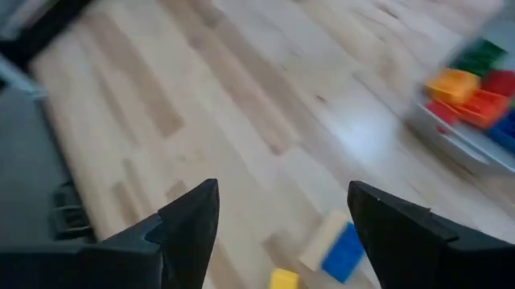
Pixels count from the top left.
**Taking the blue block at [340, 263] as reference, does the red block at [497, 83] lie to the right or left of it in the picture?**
right

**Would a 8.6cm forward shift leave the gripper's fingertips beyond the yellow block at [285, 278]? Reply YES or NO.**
NO

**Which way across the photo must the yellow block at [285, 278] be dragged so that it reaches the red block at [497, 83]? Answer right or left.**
right

